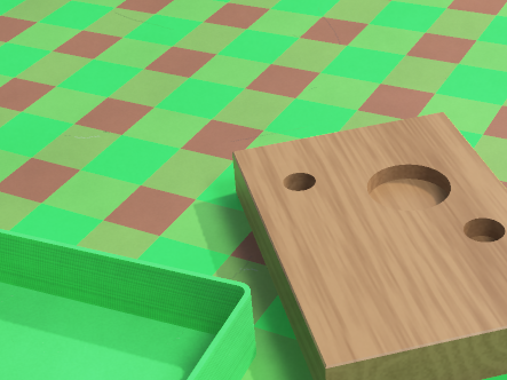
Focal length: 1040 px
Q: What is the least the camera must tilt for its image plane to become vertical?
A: About 34°.
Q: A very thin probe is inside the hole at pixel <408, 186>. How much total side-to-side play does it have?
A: About 1.1 in.
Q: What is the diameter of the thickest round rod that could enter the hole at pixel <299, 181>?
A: About 0.4 in.
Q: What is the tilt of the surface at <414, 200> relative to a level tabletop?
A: About 0°.
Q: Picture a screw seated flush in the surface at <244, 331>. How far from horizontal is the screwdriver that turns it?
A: About 0°.
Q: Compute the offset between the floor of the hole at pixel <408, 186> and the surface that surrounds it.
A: About 0.2 in.
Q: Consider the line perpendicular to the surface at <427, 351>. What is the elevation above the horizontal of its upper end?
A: About 1°.
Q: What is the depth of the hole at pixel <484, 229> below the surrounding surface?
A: About 0.3 in.
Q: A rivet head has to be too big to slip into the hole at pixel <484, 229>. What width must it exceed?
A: About 0.5 in.
